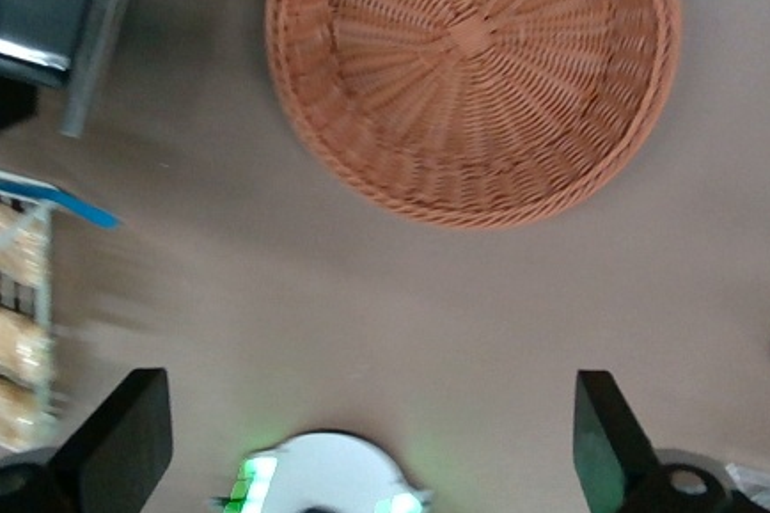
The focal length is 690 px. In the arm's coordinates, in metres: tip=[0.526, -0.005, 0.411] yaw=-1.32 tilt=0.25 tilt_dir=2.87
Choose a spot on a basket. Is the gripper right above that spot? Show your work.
Basket: pixel (471, 20)
Where the gripper would land: (473, 37)
Offset right in the image ~ -0.002 m
Offset up in the image ~ 0.014 m
Image right, in the arm's axes = (cos(yaw), sin(yaw)) = (cos(-1.32), sin(-1.32)) = (0.248, -0.969)
Image up, in the arm's axes = (-sin(yaw), cos(yaw)) = (0.969, 0.248)
Move = offset right * image right + offset up * image up = -0.002 * (0.248, -0.969) + 0.014 * (0.969, 0.248) = (0.013, 0.005) m
Target = tip + move = (0.526, -0.005) + (0.013, 0.005) = (0.539, 0.000) m
Distance to move = sqrt(0.013**2 + 0.005**2) = 0.014 m
Lined up (within 0.02 m)? 0.014 < 0.02, so yes
